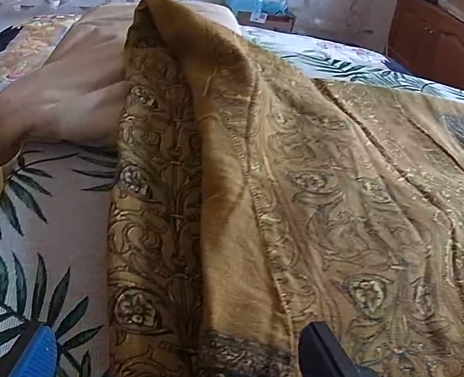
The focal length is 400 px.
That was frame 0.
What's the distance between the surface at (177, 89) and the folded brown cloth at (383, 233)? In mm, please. 141
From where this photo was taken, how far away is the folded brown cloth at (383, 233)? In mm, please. 185
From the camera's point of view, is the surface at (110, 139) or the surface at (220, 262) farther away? surface at (110, 139)
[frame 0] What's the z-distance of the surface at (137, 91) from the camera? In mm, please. 224
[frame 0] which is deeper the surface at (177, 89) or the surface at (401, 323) surface at (177, 89)
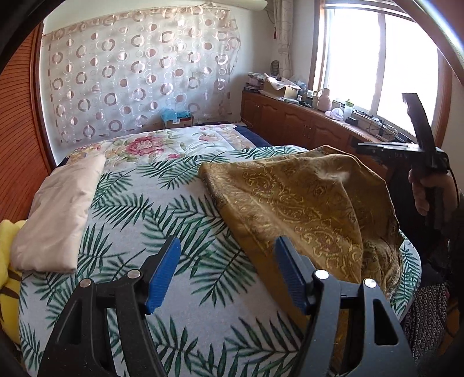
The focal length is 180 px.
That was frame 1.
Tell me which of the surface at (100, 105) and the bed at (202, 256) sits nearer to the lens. bed at (202, 256)
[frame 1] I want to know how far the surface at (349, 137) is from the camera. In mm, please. 1026
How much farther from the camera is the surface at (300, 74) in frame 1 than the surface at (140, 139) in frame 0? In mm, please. 1319
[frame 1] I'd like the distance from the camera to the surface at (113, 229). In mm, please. 204
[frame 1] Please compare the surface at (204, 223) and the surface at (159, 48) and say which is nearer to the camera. surface at (204, 223)
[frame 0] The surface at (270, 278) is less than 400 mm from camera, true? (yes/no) yes
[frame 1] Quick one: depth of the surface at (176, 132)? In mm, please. 1188
